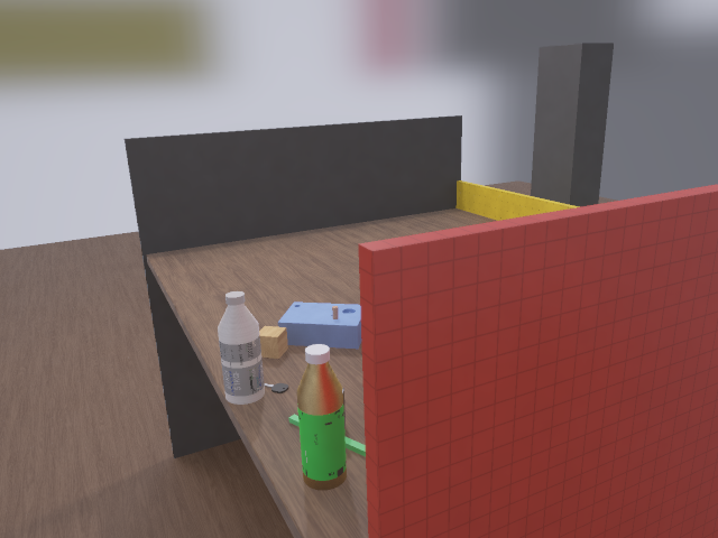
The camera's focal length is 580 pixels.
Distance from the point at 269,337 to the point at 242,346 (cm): 17.3
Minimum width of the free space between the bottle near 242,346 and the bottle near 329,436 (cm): 20.3
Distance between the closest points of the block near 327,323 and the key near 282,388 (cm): 15.6
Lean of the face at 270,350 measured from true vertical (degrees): 0
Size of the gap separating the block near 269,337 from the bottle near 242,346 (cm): 10.0
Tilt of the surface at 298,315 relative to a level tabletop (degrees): 0
